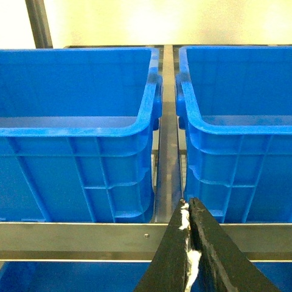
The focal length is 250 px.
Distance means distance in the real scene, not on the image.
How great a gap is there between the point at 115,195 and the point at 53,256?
0.164 meters

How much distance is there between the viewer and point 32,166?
0.927 feet

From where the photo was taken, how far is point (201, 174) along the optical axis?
283 millimetres

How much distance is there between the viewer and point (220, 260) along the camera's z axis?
0.064 m

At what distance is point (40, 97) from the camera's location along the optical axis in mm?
575

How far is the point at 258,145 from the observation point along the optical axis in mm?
243

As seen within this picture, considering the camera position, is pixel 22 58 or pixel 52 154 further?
pixel 22 58

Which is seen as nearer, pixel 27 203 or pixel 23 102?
pixel 27 203

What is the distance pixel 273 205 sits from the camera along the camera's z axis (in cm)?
29.9

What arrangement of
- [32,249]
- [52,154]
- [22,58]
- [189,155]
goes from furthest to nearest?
[22,58] > [32,249] > [189,155] > [52,154]

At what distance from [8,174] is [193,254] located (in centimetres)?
27.8

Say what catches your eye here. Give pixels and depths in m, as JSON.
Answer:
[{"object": "metal bar", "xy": [168, 152], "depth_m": 0.452}]

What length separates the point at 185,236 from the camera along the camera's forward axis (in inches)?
2.98

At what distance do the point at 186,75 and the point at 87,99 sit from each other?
27.7 cm

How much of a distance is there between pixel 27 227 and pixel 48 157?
13.2cm

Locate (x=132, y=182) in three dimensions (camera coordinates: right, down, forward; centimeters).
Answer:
(-1.6, 4.3, 29.5)

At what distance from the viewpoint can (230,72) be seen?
1.663 ft

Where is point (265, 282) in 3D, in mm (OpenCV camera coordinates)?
(29, 34, 57)
